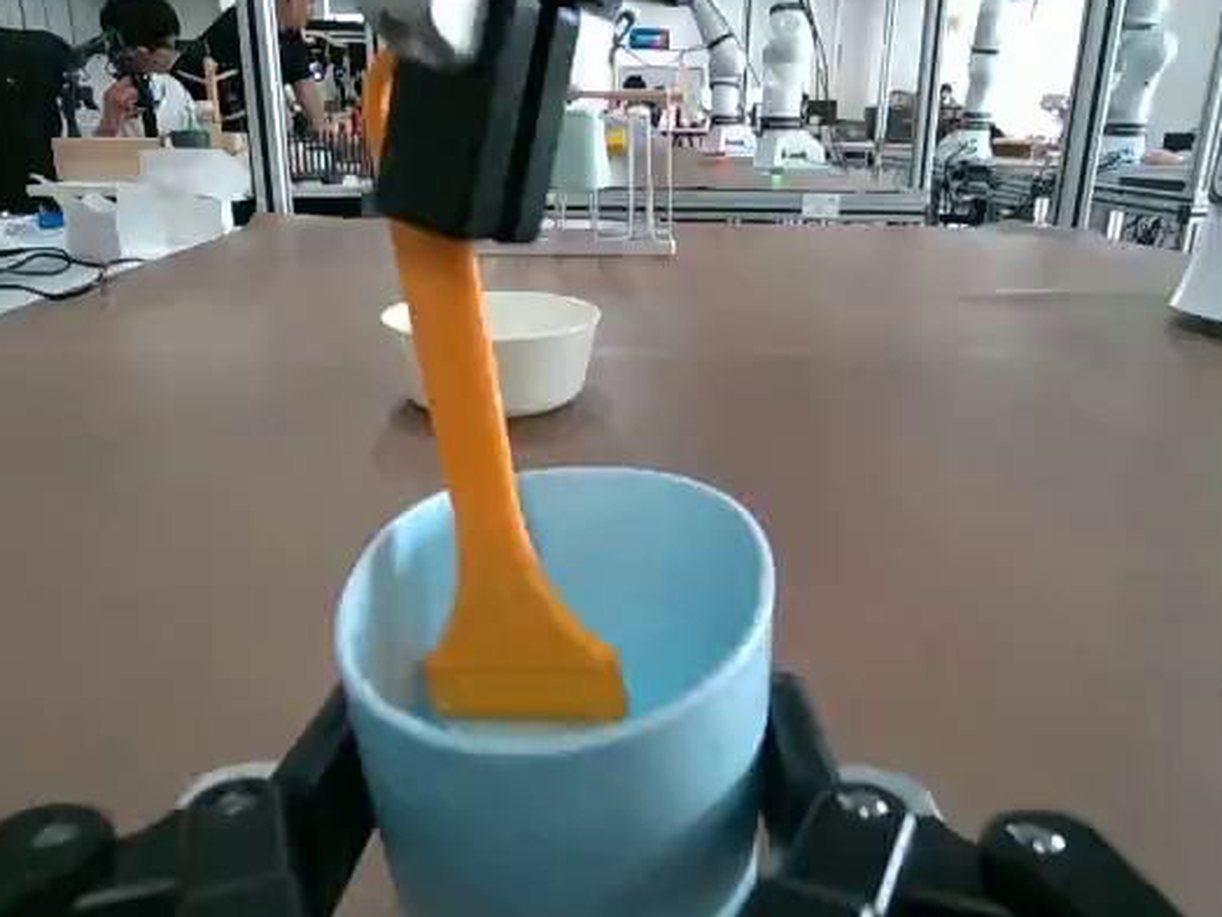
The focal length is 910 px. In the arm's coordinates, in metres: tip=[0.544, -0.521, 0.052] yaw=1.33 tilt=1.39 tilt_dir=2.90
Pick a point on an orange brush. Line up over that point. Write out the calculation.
Orange brush: at (516, 656)
Spot straight below the gripper: (578, 705)
Error right in the picture ≈ -0.008 m
Error up in the picture ≈ -0.012 m (as if seen from straight overhead; perspective puts the point's pixel above the landing spot)
Picture right, in the arm's axes = (cos(yaw), sin(yaw)) = (cos(1.33), sin(1.33)) = (0.238, 0.971)
Picture up, in the arm's axes = (-sin(yaw), cos(yaw)) = (-0.971, 0.238)
Move = error right · picture right + error up · picture up = -0.008 · (0.238, 0.971) + (-0.012) · (-0.971, 0.238) = (0.010, -0.011) m
Target = tip + move = (0.544, -0.521) + (0.010, -0.011) = (0.554, -0.532) m
Distance to move = √(0.010² + (-0.011)²) = 0.015 m
Lined up to begin with (within 0.02 m)? 0.015 < 0.02, so yes
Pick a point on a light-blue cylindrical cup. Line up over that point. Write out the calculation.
Light-blue cylindrical cup: at (537, 843)
Spot straight below the gripper: (578, 705)
Error right in the picture ≈ -0.002 m
Error up in the picture ≈ -0.046 m
Picture right, in the arm's axes = (cos(yaw), sin(yaw)) = (cos(1.33), sin(1.33)) = (0.238, 0.971)
Picture up, in the arm's axes = (-sin(yaw), cos(yaw)) = (-0.971, 0.238)
Move = error right · picture right + error up · picture up = -0.002 · (0.238, 0.971) + (-0.046) · (-0.971, 0.238) = (0.044, -0.013) m
Target = tip + move = (0.544, -0.521) + (0.044, -0.013) = (0.588, -0.534) m
Distance to move = √(0.044² + (-0.013)²) = 0.046 m
Lined up to begin with (within 0.02 m)? 0.046 ≥ 0.02, so no
